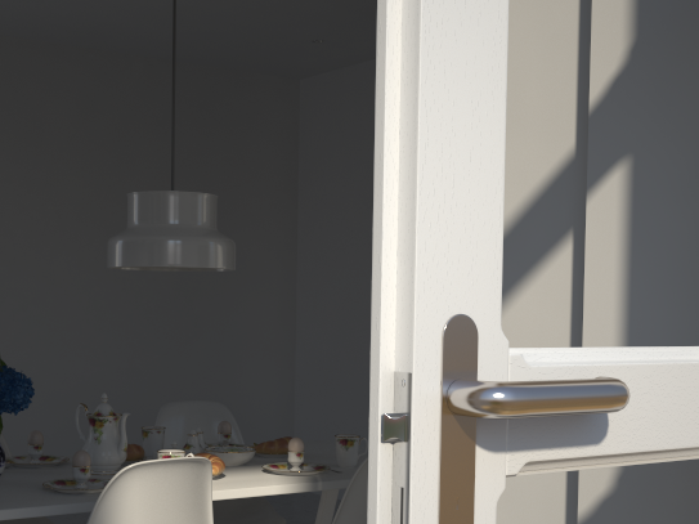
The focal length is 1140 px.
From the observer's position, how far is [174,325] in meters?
6.66

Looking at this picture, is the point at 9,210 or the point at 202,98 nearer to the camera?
the point at 9,210

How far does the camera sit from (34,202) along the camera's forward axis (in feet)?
20.2

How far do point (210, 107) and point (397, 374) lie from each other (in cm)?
604

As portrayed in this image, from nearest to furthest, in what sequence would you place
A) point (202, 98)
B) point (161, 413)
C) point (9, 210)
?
point (161, 413)
point (9, 210)
point (202, 98)

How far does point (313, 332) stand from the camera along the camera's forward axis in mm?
7049

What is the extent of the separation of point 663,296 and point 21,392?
75.7 inches

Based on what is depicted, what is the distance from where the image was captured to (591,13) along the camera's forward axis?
168cm

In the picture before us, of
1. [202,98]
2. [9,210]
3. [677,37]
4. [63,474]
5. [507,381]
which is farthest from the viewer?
[202,98]

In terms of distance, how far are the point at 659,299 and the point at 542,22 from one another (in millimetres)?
482

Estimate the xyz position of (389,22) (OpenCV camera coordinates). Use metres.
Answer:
(0.03, -0.20, 0.98)

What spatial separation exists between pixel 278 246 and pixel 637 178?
5.64m

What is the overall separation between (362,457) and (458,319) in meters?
2.74

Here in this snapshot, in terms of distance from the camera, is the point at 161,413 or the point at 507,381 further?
the point at 161,413

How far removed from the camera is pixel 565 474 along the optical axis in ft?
5.48

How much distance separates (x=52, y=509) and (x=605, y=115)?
1670 mm

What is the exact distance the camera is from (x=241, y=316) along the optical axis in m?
6.95

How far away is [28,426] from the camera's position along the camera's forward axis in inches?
240

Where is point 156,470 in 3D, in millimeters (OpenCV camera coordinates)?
(-430, 464, 2493)

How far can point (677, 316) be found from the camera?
4.88 ft

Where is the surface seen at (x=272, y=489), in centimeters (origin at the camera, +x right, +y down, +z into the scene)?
(-21, 61, 302)

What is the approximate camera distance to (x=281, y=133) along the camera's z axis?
7166mm

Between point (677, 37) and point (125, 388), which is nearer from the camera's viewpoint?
point (677, 37)
